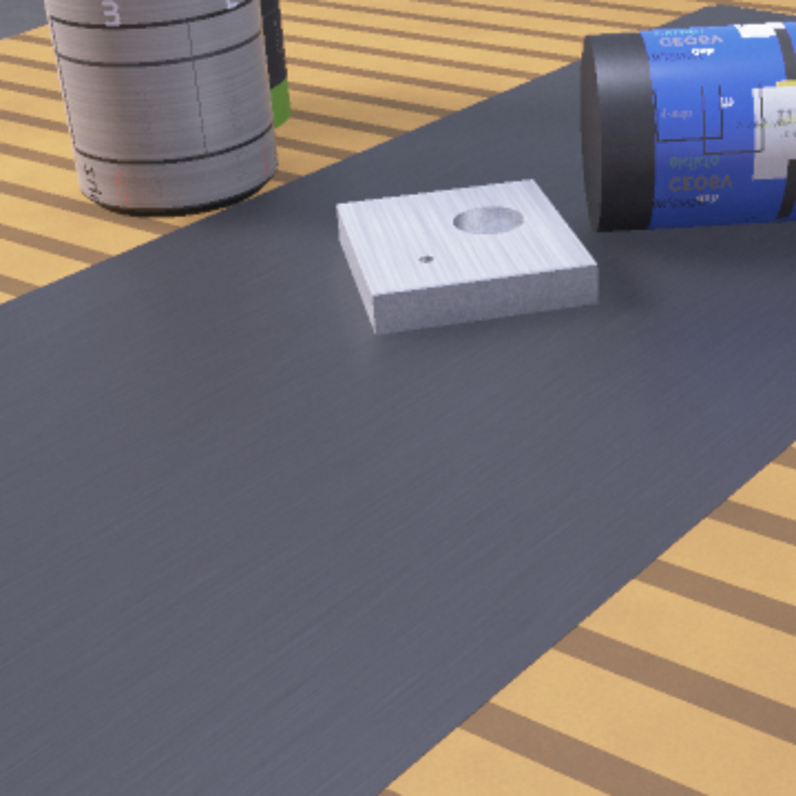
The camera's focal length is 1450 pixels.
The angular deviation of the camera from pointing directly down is 61 degrees.
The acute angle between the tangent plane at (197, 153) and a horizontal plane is 90 degrees.
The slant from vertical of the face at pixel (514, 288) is 1 degree.
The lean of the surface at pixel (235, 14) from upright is 0 degrees.
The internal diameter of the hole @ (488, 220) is 0.021 m.
